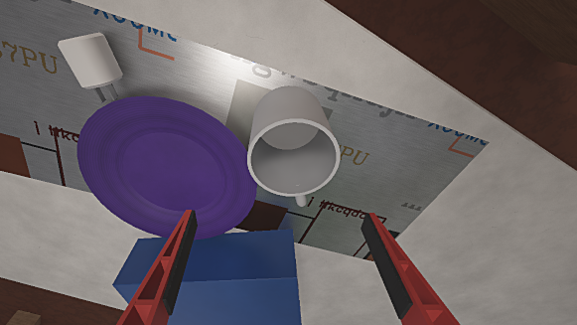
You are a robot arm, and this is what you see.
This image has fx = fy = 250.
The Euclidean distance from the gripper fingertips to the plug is 21 cm.
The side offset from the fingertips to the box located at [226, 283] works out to 5 cm to the left.
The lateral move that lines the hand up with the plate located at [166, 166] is 13 cm to the left.
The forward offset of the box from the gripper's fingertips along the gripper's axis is 9 cm.
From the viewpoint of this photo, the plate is 30 cm away.
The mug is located 17 cm from the end effector's fingertips.
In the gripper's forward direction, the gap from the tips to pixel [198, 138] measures 16 cm.
